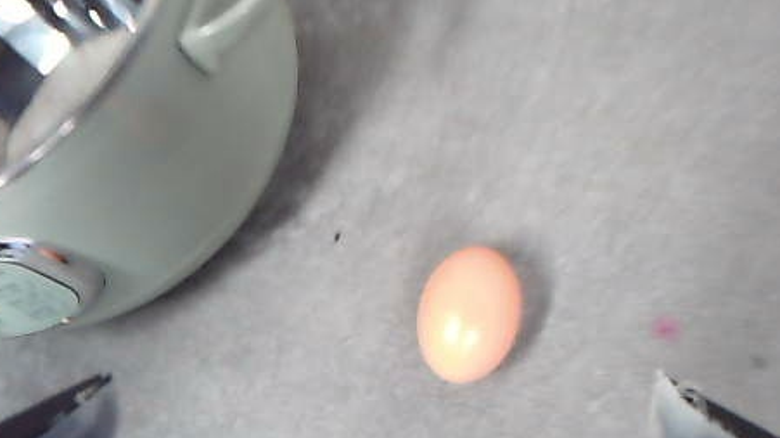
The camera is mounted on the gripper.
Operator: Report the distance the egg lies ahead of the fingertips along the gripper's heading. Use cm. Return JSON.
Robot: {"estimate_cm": 17}
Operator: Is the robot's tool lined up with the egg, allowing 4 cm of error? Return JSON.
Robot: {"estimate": false}
